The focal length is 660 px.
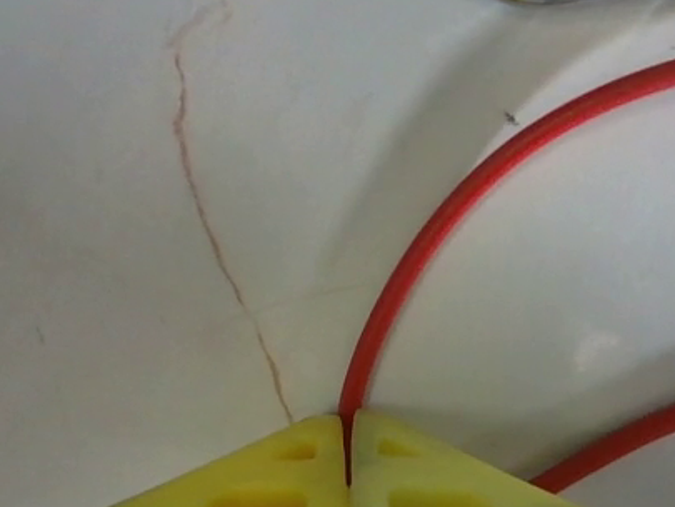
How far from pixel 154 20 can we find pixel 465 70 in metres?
0.039

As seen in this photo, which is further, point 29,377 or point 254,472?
point 29,377

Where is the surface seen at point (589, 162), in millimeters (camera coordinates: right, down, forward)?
(32, -11, 82)

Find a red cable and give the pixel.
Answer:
[417, 261]

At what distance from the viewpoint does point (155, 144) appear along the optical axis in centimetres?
8.5

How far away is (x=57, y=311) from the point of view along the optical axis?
0.306ft

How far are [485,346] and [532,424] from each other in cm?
1.4

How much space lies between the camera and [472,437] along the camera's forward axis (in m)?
0.094

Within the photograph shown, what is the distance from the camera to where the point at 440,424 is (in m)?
0.094

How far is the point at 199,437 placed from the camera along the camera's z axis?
9.7cm

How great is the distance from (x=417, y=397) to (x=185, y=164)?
45mm

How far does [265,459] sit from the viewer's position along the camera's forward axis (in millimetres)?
79

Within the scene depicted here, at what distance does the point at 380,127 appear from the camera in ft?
0.270

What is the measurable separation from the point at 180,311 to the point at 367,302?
26 mm

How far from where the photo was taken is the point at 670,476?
9.3cm

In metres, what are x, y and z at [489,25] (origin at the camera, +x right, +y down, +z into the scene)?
(0.018, -0.028, 0.078)

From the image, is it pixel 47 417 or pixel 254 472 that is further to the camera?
pixel 47 417
